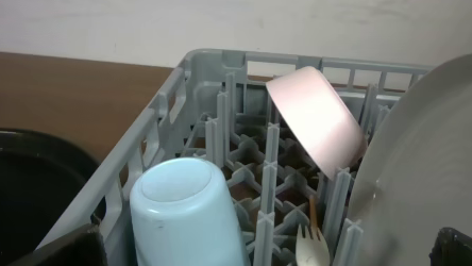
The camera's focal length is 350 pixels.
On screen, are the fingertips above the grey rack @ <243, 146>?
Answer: Nope.
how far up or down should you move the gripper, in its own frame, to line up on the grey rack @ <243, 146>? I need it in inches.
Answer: Down by 4.8 inches.
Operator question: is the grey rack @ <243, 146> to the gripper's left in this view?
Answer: Yep.
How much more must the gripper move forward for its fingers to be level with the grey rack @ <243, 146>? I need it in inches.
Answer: 10.6 inches.
